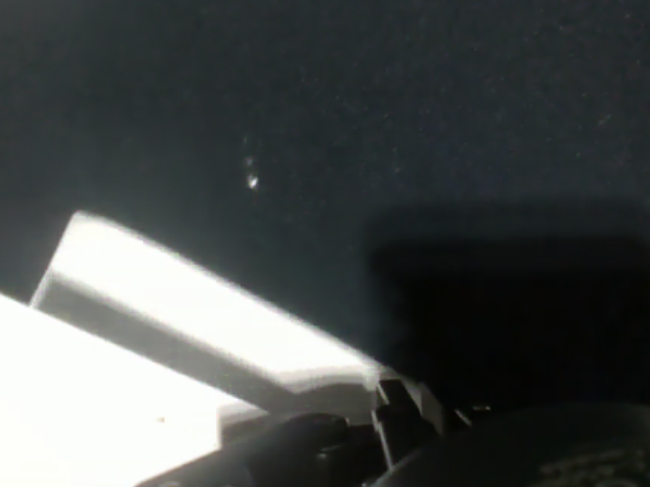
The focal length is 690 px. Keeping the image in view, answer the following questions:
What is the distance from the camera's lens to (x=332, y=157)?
23.8 centimetres

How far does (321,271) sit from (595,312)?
9.4 centimetres

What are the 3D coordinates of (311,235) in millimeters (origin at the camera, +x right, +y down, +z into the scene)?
(-5, -3, 239)

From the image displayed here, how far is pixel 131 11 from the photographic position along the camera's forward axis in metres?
0.23

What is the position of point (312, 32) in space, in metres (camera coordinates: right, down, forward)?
(-0.004, -0.072, 0.235)

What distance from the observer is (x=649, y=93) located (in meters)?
0.23

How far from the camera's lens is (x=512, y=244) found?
0.24m

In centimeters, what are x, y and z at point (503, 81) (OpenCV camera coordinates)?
(6.0, -5.5, 23.6)

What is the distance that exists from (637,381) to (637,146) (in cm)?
8.0

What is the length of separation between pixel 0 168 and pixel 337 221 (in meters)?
0.12

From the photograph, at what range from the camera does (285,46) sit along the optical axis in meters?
0.24

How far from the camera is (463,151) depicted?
0.24 meters

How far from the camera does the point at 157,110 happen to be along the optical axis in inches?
9.34

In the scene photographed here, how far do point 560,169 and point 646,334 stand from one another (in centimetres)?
6.3

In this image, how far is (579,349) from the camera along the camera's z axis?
241mm

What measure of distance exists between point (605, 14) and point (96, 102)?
0.575ft

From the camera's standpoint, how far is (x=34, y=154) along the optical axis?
23.9 centimetres

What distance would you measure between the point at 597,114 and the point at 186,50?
0.14 m
